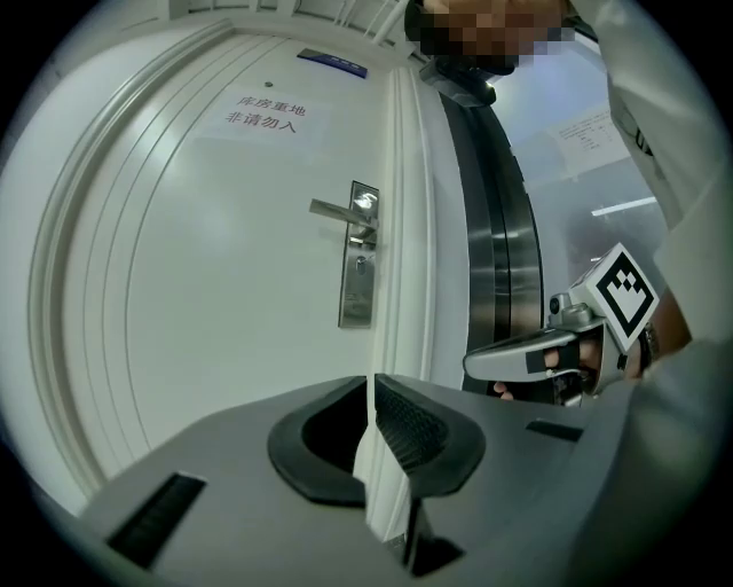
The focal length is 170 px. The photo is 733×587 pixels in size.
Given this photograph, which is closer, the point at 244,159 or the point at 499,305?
the point at 244,159

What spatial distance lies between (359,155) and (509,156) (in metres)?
0.57

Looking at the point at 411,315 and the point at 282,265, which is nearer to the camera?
the point at 282,265

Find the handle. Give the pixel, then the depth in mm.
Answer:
(338,210), 273 mm

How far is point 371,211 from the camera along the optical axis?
0.37 metres

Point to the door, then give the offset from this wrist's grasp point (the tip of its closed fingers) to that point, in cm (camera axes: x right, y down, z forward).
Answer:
(230,322), offset (-24.6, 0.1, 13.9)

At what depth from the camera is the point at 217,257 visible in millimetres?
244

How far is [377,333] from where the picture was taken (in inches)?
13.94

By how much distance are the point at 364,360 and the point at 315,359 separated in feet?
0.33

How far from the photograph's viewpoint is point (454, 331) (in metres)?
0.43

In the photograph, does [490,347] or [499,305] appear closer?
[490,347]

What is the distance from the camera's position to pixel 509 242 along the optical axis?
0.46m

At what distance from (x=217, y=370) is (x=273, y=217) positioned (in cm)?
29.8

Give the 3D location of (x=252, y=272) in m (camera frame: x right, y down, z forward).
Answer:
(-0.205, -0.033, 0.270)

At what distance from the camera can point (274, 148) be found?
0.946 feet

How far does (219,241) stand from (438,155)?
657mm

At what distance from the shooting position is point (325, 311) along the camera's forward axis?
0.32m

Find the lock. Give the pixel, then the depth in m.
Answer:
(361, 272), 0.349 m

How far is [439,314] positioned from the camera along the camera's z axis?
40.5 centimetres

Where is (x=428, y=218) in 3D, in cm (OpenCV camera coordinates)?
(14.1, -17.2, 37.9)
